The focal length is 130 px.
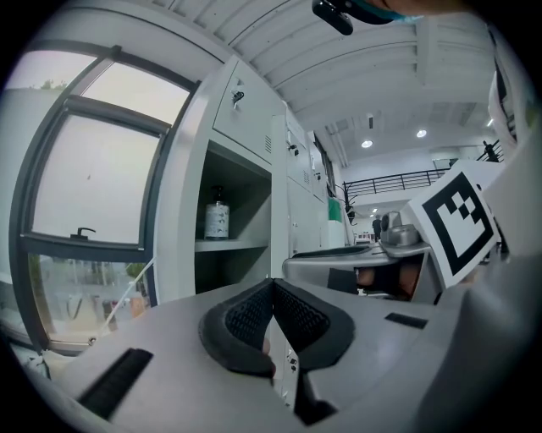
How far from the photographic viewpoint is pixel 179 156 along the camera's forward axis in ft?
0.89

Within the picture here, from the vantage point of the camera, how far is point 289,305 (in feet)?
0.26

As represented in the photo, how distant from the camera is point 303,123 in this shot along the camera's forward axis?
150.2 cm

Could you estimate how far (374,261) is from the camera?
0.250 ft

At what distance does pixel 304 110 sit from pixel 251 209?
187.6cm

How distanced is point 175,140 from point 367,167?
7.59 meters

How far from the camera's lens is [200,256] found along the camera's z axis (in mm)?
550

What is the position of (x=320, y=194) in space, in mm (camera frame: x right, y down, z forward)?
(319, -140, 804)

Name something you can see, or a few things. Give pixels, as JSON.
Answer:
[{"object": "shelf", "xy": [228, 244]}]

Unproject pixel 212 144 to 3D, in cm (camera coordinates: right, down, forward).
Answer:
(-12.6, -15.3, 23.9)

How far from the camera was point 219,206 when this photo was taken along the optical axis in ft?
1.18

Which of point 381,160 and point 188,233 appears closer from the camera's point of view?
point 188,233

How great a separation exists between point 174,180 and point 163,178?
2.033ft

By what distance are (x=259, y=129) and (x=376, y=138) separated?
6742 mm

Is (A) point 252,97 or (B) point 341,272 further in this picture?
(A) point 252,97

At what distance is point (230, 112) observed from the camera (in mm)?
271

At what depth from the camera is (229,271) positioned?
0.55 metres

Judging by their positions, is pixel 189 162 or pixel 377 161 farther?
pixel 377 161
